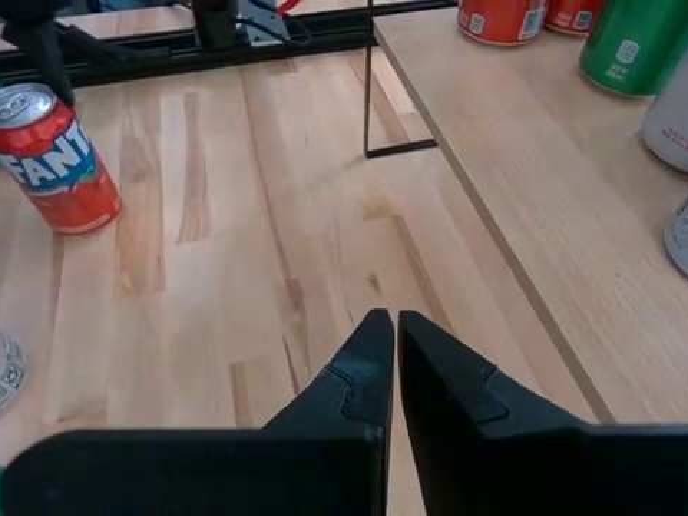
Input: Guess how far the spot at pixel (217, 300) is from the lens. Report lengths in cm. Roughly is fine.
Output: 39 cm
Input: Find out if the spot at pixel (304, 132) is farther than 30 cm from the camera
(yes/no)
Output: yes
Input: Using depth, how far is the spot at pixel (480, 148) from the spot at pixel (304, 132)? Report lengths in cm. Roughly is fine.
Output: 28 cm
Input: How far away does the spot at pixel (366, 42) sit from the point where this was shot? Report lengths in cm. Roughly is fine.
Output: 62 cm
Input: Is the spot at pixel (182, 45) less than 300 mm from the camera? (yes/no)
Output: no
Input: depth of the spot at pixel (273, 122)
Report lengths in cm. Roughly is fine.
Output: 53 cm
